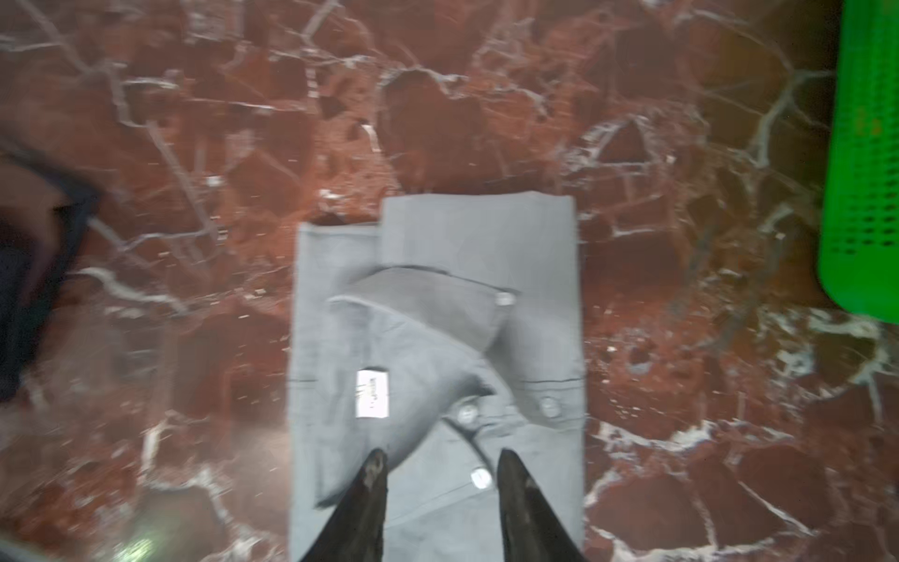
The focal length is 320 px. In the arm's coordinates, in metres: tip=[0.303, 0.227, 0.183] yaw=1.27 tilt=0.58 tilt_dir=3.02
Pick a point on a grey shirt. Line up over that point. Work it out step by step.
Grey shirt: pixel (438, 295)
Going straight down, the gripper lands at: (456, 377)
Offset right in the image ~ -0.011 m
Offset up in the image ~ 0.056 m
Image right, in the arm's axes = (cos(yaw), sin(yaw)) = (cos(1.27), sin(1.27)) = (0.296, 0.955)
Image up, in the arm's axes = (-sin(yaw), cos(yaw)) = (-0.955, 0.296)
Move = offset right * image right + offset up * image up = -0.011 * (0.296, 0.955) + 0.056 * (-0.955, 0.296) = (-0.057, 0.006) m
Target = tip + move = (0.303, 0.227) + (-0.057, 0.006) = (0.246, 0.233) m
Distance to move = sqrt((-0.057)**2 + 0.006**2) = 0.057 m
Lined up already (within 0.02 m)? 0.057 >= 0.02, so no
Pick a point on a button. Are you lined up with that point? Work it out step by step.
Button: pixel (482, 478)
Going straight down, the gripper lands at: (456, 377)
Offset right in the image ~ 0.017 m
Offset up in the image ~ -0.056 m
Image right, in the arm's axes = (cos(yaw), sin(yaw)) = (cos(1.27), sin(1.27)) = (0.296, 0.955)
Image up, in the arm's axes = (-sin(yaw), cos(yaw)) = (-0.955, 0.296)
Move = offset right * image right + offset up * image up = 0.017 * (0.296, 0.955) + (-0.056) * (-0.955, 0.296) = (0.059, 0.000) m
Target = tip + move = (0.303, 0.227) + (0.059, 0.000) = (0.362, 0.227) m
Distance to move = sqrt(0.059**2 + 0.000**2) = 0.059 m
Lined up (within 0.02 m)? 0.059 >= 0.02, so no
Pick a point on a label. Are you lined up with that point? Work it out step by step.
Label: pixel (372, 399)
Going straight down, the gripper lands at: (456, 377)
Offset right in the image ~ -0.064 m
Offset up in the image ~ -0.016 m
Image right, in the arm's axes = (cos(yaw), sin(yaw)) = (cos(1.27), sin(1.27)) = (0.296, 0.955)
Image up, in the arm's axes = (-sin(yaw), cos(yaw)) = (-0.955, 0.296)
Move = offset right * image right + offset up * image up = -0.064 * (0.296, 0.955) + (-0.016) * (-0.955, 0.296) = (-0.004, -0.066) m
Target = tip + move = (0.303, 0.227) + (-0.004, -0.066) = (0.299, 0.161) m
Distance to move = sqrt((-0.004)**2 + (-0.066)**2) = 0.066 m
Lined up (within 0.02 m)? 0.066 >= 0.02, so no
